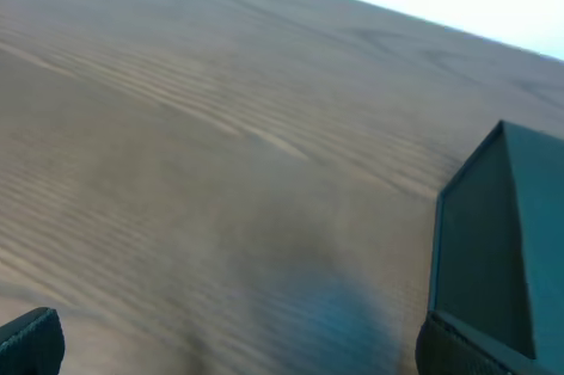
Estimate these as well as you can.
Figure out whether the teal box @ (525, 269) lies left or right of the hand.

right

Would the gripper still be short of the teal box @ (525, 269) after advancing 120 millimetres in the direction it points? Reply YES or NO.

NO

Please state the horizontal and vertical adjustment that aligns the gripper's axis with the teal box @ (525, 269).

129 millimetres right; 34 millimetres down

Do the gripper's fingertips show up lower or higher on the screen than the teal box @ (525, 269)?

lower

